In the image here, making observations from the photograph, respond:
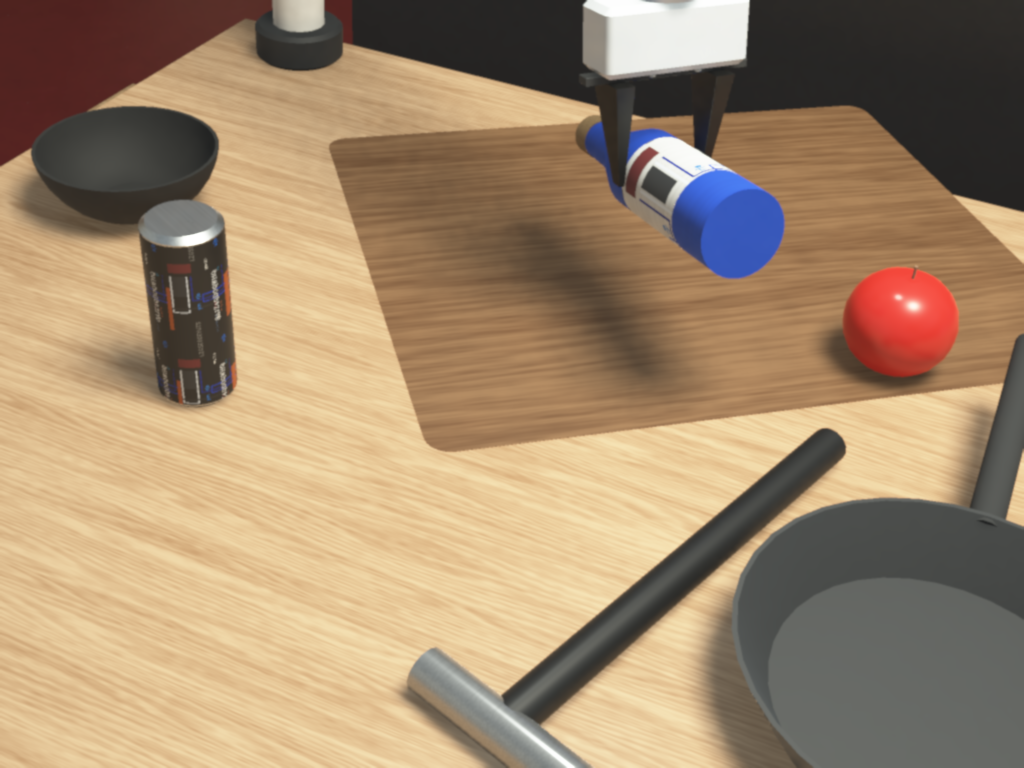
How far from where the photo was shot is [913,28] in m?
1.375

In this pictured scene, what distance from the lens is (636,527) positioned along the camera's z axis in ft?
2.691

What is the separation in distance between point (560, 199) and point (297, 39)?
1.126ft

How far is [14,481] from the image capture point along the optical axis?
32.17 inches

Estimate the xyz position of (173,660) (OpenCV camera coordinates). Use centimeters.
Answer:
(-18.4, 15.0, 71.4)

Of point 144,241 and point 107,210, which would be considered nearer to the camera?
point 144,241

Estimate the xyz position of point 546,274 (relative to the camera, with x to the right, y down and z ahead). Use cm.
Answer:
(2.7, -8.7, 104.3)

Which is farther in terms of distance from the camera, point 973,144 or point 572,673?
point 973,144

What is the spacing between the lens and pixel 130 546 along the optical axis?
779 mm

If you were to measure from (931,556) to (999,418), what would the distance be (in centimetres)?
11.2

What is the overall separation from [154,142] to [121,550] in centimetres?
46.5

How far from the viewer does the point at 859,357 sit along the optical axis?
951 mm

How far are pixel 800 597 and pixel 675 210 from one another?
257mm

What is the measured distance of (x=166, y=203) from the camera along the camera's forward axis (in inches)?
32.83

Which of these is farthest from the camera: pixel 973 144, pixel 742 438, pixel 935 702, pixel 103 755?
pixel 973 144

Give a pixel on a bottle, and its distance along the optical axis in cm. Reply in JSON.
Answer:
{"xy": [692, 200], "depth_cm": 83.2}

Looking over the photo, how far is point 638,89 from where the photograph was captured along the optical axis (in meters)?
1.542

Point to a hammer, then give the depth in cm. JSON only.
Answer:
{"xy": [613, 626], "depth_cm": 72.1}

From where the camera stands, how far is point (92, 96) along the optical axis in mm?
2722
